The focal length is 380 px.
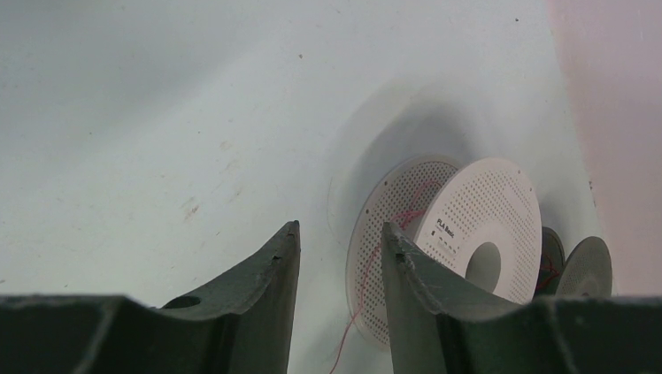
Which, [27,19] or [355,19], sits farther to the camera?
[355,19]

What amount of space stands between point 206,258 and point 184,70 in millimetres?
115

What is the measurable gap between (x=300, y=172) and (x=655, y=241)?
2.238 feet

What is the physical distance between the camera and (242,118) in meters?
0.247

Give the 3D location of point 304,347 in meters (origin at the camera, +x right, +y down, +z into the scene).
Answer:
(-0.020, 0.125, 0.298)

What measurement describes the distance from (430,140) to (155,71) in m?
0.241

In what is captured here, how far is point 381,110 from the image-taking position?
317 mm

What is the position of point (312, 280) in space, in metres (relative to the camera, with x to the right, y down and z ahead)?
(-0.014, 0.072, 0.295)

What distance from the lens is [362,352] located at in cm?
33.6

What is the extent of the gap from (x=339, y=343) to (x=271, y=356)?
247mm

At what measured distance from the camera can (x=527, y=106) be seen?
45.7 cm

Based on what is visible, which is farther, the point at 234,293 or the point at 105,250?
the point at 105,250

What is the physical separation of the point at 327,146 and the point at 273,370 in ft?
0.692

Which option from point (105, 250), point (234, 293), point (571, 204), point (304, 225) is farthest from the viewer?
point (571, 204)

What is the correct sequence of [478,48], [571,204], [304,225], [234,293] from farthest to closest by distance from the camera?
1. [571,204]
2. [478,48]
3. [304,225]
4. [234,293]

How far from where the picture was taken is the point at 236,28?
23.8cm

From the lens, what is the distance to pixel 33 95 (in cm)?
18.4

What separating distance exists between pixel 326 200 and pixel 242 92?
101 mm

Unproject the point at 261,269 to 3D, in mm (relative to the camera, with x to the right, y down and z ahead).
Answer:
(-17, 21, 97)

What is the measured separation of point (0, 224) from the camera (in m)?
0.183

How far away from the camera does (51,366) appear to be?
32 mm

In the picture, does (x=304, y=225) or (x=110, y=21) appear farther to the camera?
(x=304, y=225)

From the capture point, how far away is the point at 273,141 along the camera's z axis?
0.261 m
